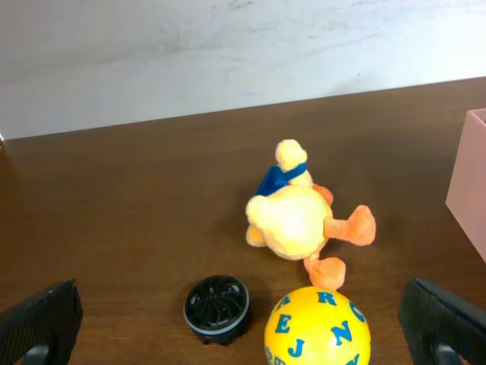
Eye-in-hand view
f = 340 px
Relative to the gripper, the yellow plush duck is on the right.
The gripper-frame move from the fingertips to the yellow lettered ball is 4.6 centimeters right, 10.2 centimeters down and 7.4 centimeters forward.
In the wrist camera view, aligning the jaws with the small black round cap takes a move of 1.9 centimeters left and 13.2 centimeters down.
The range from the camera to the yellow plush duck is 28.5 centimeters.
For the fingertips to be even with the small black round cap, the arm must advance 11.9 centimeters.
